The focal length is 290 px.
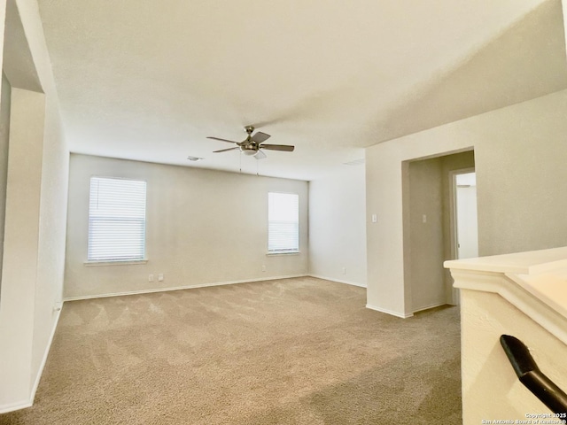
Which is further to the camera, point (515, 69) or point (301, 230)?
point (301, 230)

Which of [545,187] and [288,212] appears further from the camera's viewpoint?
[288,212]

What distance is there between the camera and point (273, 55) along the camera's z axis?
213 cm

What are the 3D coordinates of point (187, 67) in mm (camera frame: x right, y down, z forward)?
(-759, -1144, 2301)

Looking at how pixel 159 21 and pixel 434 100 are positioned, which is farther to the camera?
pixel 434 100

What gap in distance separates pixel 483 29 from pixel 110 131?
403 centimetres

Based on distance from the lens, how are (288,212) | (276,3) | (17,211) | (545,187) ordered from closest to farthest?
(276,3) → (17,211) → (545,187) → (288,212)

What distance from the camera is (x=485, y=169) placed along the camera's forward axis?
10.1 feet

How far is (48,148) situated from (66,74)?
2.08ft

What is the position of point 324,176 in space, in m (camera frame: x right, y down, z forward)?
(0.99, -0.86, 6.98)

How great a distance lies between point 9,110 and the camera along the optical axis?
6.46 ft

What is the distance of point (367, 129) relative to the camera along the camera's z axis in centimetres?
368

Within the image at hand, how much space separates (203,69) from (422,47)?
163 centimetres

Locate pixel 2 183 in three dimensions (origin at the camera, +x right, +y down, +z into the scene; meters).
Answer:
(-1.85, -0.19, 1.91)

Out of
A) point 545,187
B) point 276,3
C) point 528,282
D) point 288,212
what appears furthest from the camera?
point 288,212

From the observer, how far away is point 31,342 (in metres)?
1.97

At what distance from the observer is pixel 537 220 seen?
2691 millimetres

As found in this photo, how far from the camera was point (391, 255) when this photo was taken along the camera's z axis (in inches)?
159

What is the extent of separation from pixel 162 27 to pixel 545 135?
332 cm

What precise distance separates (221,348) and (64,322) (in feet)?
7.40

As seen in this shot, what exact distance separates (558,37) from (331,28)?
147 cm

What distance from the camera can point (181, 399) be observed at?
2.00 meters

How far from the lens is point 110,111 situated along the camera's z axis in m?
3.15
